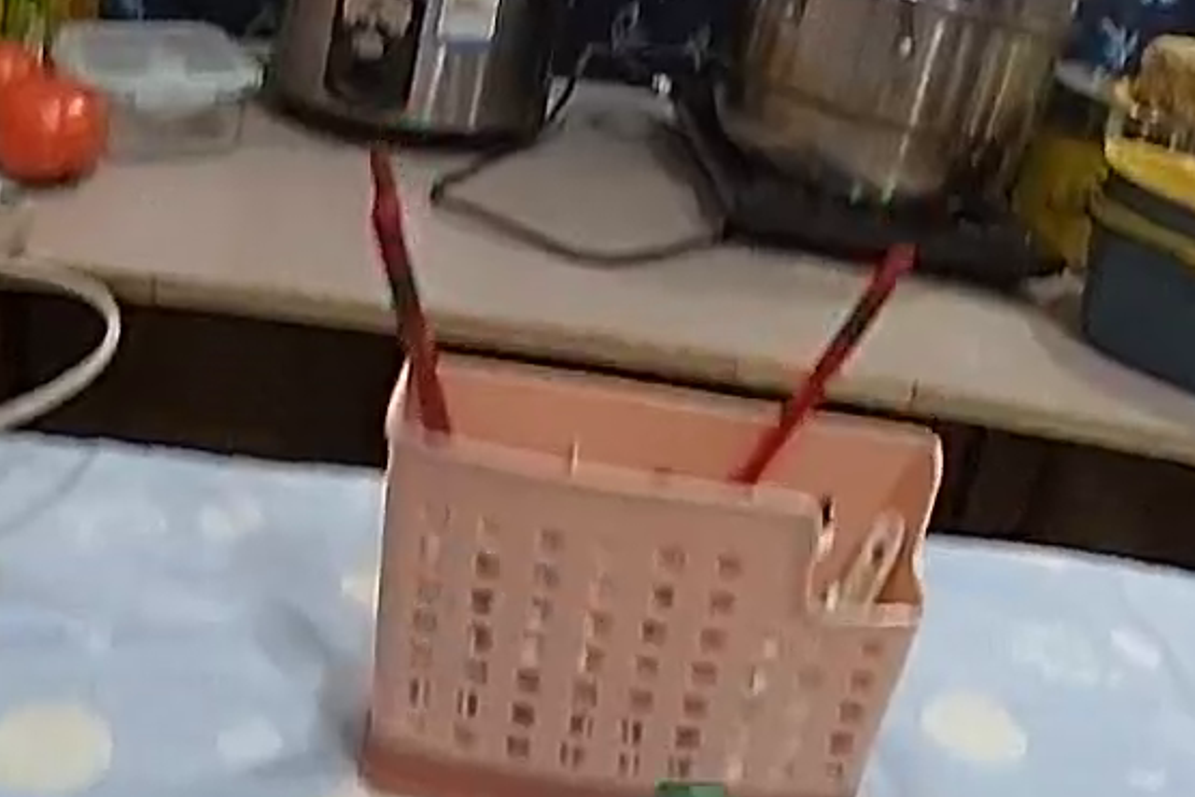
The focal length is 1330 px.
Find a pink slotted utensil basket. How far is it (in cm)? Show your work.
Location: (599, 623)
Edges: (379, 574), (908, 648)
Size in the image = √((908 - 379)² + (648 - 574)²) = 534 px
Physical size ≈ 17.7 cm
Depth = focal length × physical size / size in the image = 1330 × 17.7 / 534 = 44.1 cm
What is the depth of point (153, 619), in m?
0.510
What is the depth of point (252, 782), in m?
0.448
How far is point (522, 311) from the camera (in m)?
0.780
